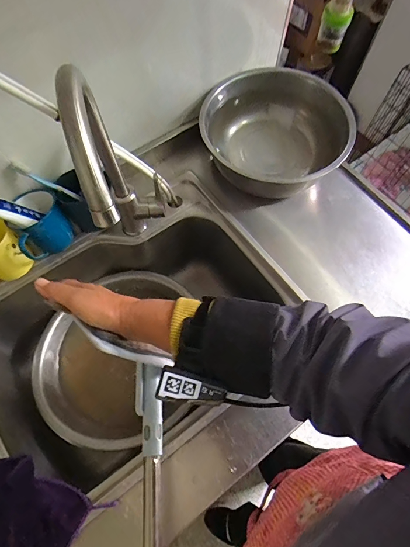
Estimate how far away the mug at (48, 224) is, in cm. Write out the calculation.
Edges: (22, 193), (56, 254)
Actual size ≈ 12.6 cm
Size in pixels = sqrt((56 - 22)^2 + (254 - 193)^2) = 70 px
Focal length ≈ 330 px
Distance from the camera = focal length * actual size / size in pixels = 330 * 12.6 / 70 = 59.4 cm
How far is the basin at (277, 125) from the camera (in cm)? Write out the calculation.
Edges: (199, 129), (356, 129)
Actual size ≈ 32.2 cm
Size in pixels = 356 - 199 = 157 px
Distance from the camera = focal length * actual size / size in pixels = 330 * 32.2 / 157 = 67.7 cm
